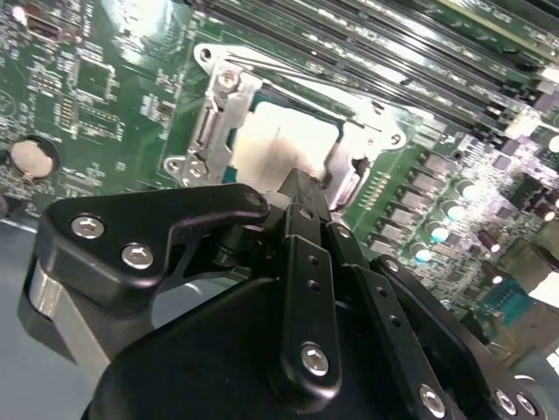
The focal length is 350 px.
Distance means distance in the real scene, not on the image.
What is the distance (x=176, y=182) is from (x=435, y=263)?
0.499ft

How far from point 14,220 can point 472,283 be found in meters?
0.265

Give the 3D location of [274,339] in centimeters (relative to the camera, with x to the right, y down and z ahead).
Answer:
(-0.1, 2.6, 6.9)

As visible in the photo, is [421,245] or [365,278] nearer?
[365,278]

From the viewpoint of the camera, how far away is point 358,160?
0.544 ft

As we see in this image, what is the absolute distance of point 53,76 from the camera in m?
0.159

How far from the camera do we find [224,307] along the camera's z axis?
0.251 ft

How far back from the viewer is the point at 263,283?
89 mm

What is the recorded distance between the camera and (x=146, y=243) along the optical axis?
0.076m

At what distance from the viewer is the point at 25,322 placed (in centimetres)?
8.0

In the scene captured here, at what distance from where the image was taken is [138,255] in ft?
0.237

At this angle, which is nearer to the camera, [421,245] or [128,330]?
[128,330]

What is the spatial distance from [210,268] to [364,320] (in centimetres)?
4.9

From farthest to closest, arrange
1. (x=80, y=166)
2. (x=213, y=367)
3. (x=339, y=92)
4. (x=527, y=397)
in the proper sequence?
(x=80, y=166)
(x=339, y=92)
(x=527, y=397)
(x=213, y=367)

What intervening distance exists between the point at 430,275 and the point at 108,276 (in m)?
0.186

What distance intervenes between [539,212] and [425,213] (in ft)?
0.176

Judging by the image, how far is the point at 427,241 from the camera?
0.630 feet

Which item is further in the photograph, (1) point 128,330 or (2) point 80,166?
(2) point 80,166

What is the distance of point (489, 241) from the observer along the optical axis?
18.1 centimetres

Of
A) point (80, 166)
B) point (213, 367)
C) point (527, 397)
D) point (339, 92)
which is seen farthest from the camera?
point (80, 166)

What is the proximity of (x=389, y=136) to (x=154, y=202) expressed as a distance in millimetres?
118

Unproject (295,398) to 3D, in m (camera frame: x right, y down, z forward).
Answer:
(0.003, 0.033, 0.060)

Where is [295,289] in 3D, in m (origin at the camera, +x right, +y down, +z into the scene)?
(0.004, 0.019, 0.081)
